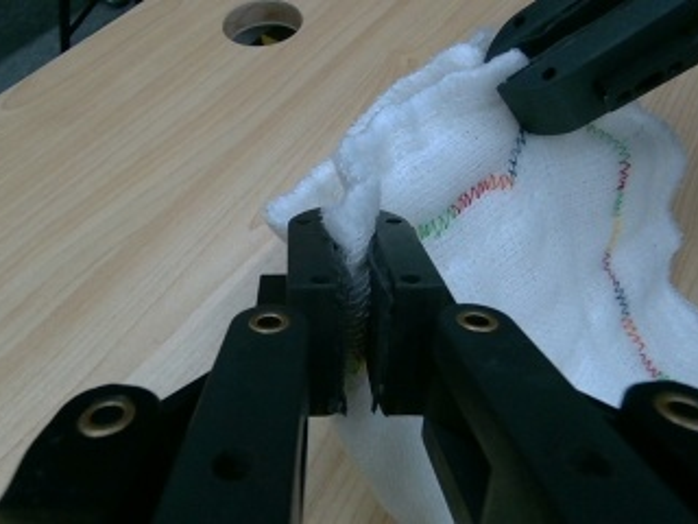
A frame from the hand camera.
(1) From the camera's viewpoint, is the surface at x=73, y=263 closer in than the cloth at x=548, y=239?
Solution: no
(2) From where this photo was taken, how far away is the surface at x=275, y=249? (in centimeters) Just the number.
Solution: 20.2
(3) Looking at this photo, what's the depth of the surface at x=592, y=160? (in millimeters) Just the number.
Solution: 150
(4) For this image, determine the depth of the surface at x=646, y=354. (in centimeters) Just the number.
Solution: 16.3
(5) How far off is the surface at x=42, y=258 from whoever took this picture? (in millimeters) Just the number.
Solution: 198
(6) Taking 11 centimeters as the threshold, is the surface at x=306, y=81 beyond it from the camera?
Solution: yes
